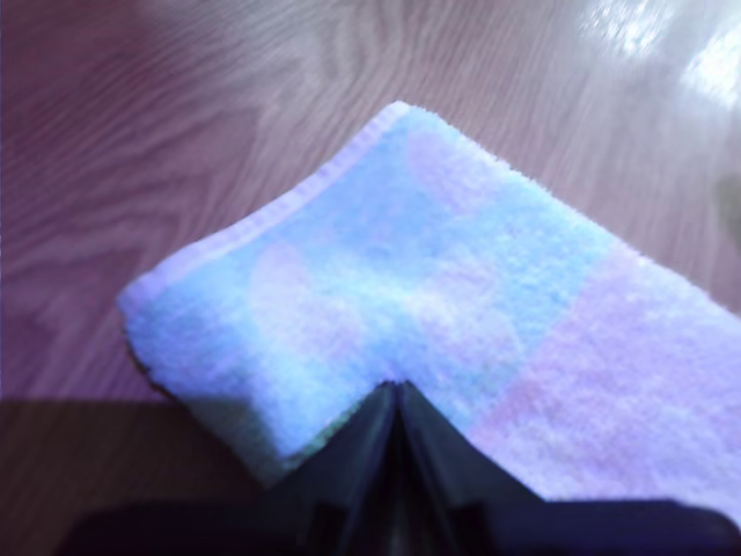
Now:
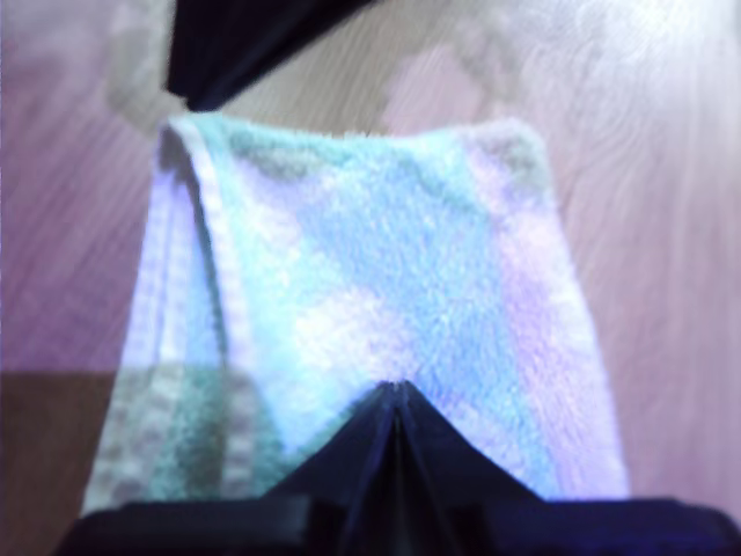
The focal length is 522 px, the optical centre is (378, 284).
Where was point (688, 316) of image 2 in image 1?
out of view
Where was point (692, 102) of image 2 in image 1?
out of view
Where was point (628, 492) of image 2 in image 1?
out of view
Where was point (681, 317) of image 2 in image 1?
out of view
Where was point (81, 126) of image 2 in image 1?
[328, 112]
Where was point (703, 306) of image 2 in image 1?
out of view
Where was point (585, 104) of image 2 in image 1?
out of view
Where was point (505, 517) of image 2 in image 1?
on the gripper
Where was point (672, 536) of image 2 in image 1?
on the gripper
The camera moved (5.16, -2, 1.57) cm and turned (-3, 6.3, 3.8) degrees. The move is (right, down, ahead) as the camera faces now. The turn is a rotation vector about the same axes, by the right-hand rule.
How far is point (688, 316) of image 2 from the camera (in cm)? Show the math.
Match in image 1: out of view, so can't triangulate
Estimated depth: about 19.0 cm
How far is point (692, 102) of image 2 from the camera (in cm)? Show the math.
Match in image 1: out of view, so can't triangulate
Estimated depth: about 25.8 cm
